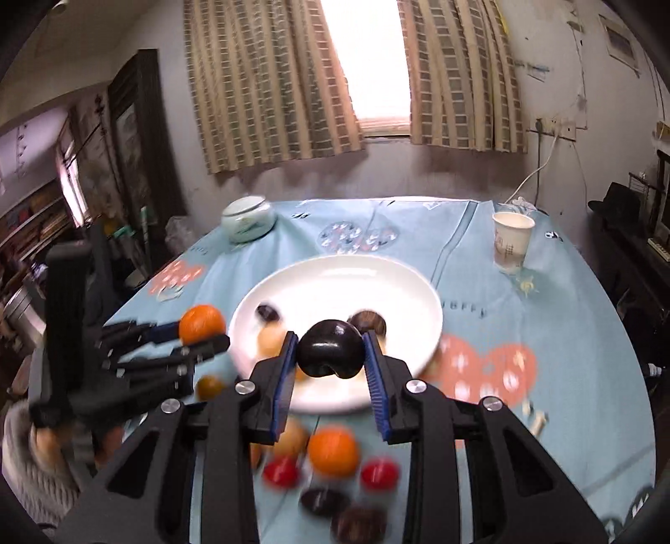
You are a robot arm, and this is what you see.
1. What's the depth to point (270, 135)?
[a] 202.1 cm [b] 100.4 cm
b
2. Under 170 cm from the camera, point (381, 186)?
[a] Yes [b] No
a
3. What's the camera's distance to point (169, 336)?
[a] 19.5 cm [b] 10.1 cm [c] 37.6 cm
a
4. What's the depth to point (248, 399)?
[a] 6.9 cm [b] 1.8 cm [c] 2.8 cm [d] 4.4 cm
a
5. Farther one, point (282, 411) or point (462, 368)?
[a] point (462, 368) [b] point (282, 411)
a
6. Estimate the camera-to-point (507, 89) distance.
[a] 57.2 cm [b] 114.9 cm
a
